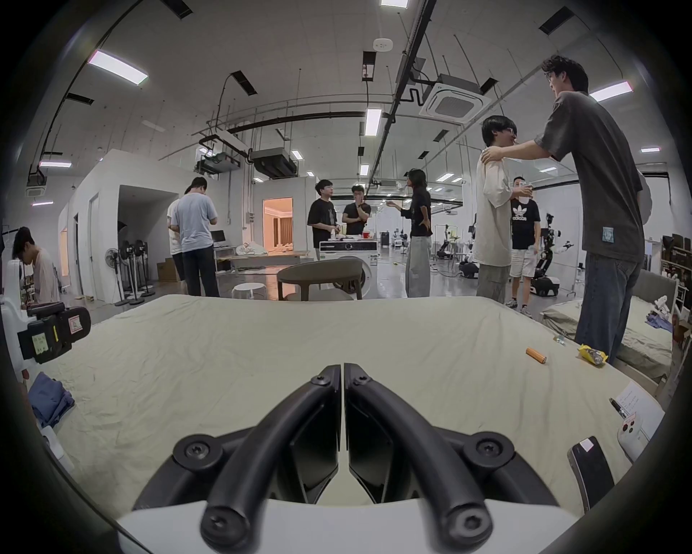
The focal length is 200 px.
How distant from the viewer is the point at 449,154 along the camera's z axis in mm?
6367

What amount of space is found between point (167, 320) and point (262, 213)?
696.7cm

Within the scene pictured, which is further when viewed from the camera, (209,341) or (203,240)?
(203,240)

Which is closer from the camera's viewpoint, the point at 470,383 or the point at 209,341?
the point at 470,383

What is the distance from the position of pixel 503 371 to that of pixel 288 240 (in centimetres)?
739.0

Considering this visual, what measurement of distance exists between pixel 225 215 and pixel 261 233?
4.845 ft

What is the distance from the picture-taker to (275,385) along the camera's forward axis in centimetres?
39.1

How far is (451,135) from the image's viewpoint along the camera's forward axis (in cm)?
607.2

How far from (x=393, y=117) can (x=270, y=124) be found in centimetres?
284.0

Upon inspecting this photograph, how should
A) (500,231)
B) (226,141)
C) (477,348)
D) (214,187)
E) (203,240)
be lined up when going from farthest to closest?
(214,187), (226,141), (203,240), (500,231), (477,348)

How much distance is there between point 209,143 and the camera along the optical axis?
4.328 metres

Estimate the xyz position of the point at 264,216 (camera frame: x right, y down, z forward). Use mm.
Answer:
(-2963, -2184, 6799)

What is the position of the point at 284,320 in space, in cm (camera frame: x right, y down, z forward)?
(-23.9, 16.5, 76.3)

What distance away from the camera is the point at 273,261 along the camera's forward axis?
205.5 cm

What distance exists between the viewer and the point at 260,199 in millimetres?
6653

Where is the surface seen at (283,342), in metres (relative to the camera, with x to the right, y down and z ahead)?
(-0.193, 0.197, 0.587)

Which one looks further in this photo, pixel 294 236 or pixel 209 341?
pixel 294 236

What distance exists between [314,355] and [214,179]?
7.422 meters

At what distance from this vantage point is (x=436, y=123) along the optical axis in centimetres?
555.7

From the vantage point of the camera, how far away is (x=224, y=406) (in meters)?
0.306

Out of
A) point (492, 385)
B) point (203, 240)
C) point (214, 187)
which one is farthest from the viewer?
point (214, 187)

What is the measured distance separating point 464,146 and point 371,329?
8094 mm

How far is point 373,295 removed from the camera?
2154 millimetres
